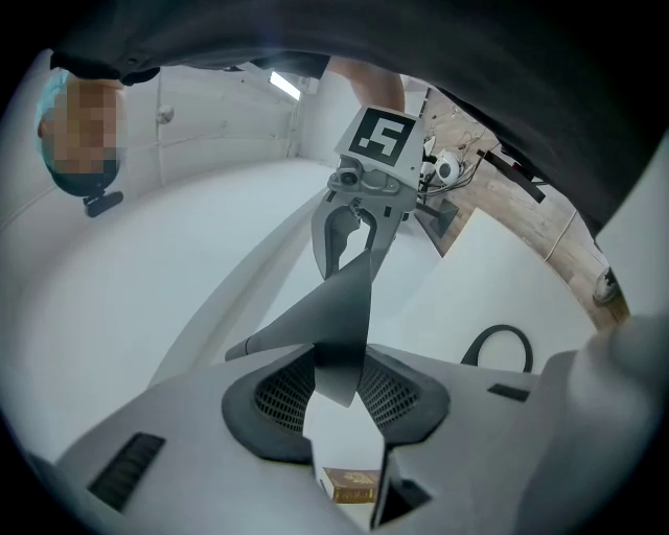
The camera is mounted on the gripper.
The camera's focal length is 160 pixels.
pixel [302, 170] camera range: 2325 millimeters.
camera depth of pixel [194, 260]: 538 millimeters.
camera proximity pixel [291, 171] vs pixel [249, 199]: Pixel [249, 199].
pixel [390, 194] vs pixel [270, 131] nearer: Pixel [390, 194].
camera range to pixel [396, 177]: 134 millimeters.
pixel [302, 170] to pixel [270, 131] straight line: 1351 millimeters.
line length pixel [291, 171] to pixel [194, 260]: 2131 millimeters.
